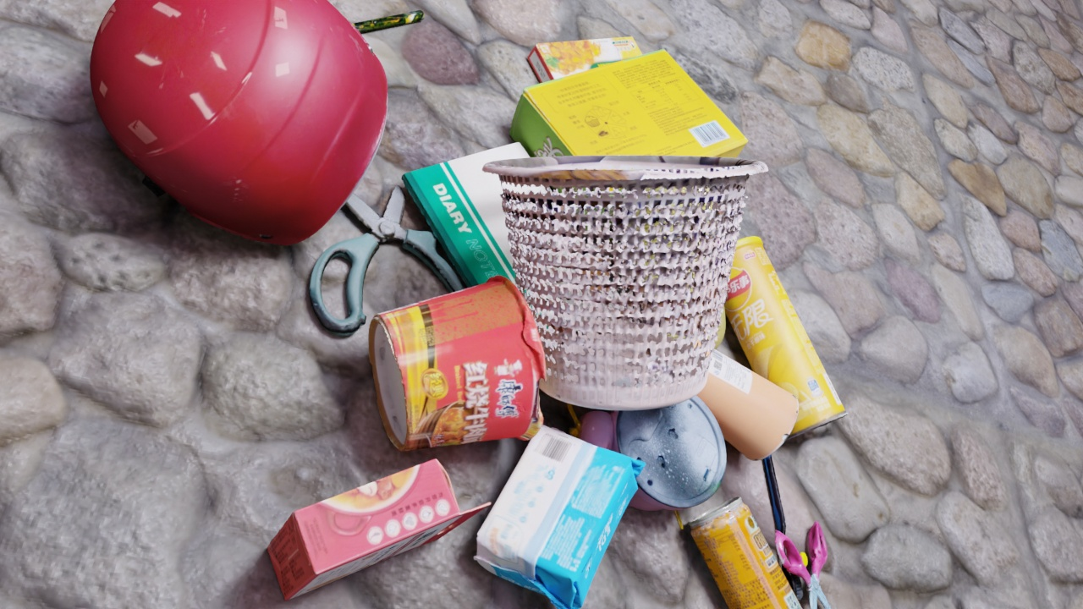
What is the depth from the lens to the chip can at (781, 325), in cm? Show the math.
Opposite edges: (737, 242), (827, 424)
True span across the view ≈ 21.9 cm
Apparent span = √((827 - 737)² + (424 - 242)²) = 203 px
Focal length ≈ 780 px
Distance = focal length × true span / apparent span = 780 × 21.9 / 203 = 84.1 cm
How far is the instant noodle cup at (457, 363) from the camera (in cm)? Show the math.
Opposite edges: (370, 361), (545, 361)
True span across the view ≈ 14.0 cm
Apparent span = 545 - 370 = 175 px
Distance = focal length × true span / apparent span = 780 × 14.0 / 175 = 62.4 cm
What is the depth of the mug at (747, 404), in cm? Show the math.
Opposite edges: (703, 387), (787, 437)
True span across the view ≈ 9.6 cm
Apparent span = √((787 - 703)² + (437 - 387)²) = 98 px
Distance = focal length × true span / apparent span = 780 × 9.6 / 98 = 76.4 cm
